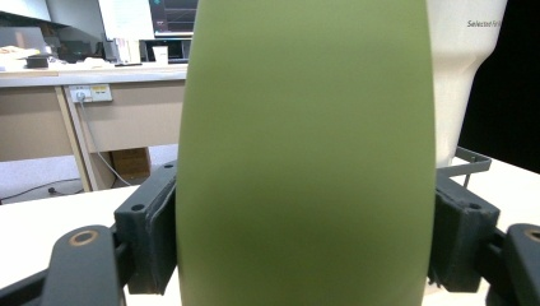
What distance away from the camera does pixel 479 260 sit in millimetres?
68

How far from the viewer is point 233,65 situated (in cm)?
5.8

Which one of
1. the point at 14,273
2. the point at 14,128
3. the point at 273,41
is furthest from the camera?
the point at 14,128

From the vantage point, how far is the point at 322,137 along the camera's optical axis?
0.189 ft

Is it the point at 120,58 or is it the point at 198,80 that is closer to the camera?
the point at 198,80

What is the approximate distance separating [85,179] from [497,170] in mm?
1700

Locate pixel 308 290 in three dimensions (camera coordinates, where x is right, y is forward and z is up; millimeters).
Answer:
(9, 63, -31)

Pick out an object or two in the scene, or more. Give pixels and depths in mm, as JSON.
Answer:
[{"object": "green bottle", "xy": [306, 158], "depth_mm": 58}]

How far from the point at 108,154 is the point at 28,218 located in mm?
1501

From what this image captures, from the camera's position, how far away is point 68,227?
0.333 meters

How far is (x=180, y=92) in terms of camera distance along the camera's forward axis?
56.68 inches

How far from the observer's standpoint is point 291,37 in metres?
0.057

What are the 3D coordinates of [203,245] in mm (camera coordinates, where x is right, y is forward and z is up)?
(-16, 65, -22)

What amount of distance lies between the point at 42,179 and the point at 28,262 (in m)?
2.043

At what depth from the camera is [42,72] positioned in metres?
1.260

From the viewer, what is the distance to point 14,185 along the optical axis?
1.778 m

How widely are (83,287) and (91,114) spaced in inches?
62.19

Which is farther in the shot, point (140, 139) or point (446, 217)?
point (140, 139)
